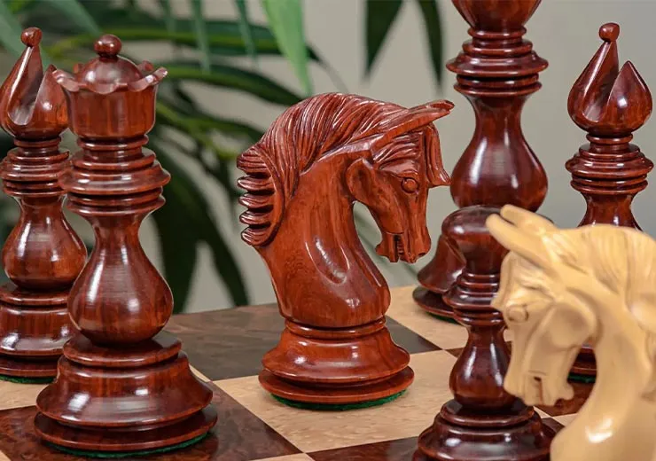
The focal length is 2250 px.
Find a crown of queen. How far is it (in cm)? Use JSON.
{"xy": [111, 94], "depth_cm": 54.9}
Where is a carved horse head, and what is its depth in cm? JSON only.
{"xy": [356, 162], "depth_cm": 57.4}
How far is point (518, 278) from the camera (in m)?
0.483
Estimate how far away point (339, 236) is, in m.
0.590
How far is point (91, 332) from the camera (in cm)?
56.4
